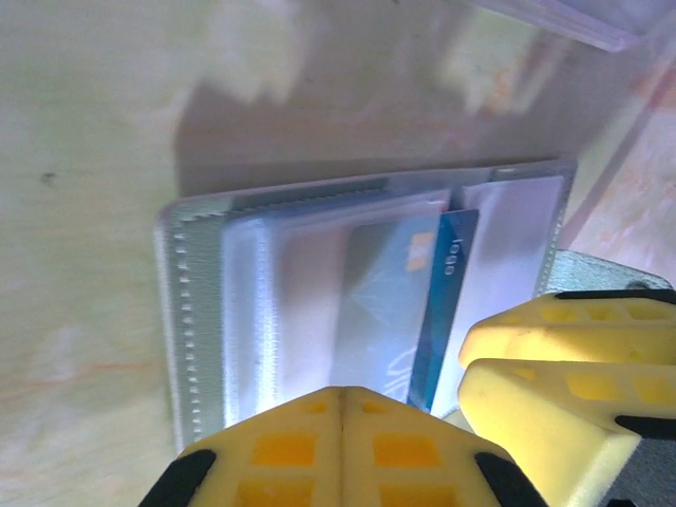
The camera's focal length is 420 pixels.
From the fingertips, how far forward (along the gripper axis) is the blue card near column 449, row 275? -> The approach-axis offset between the TCP and the blue card near column 449, row 275 is 41 millimeters.
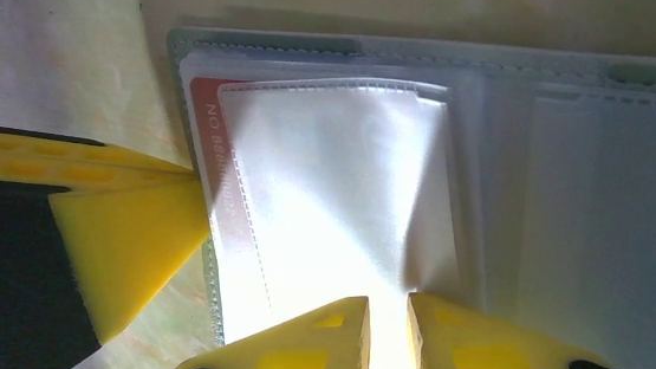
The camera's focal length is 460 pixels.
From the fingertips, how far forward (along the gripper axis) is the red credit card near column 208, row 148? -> The approach-axis offset between the TCP and the red credit card near column 208, row 148 is 24 millimeters.
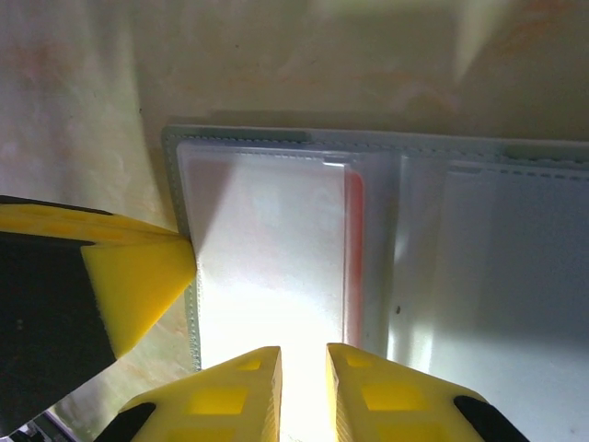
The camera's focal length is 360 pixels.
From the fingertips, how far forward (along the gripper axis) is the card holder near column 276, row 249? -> The approach-axis offset between the TCP and the card holder near column 276, row 249 is 18 millimeters.
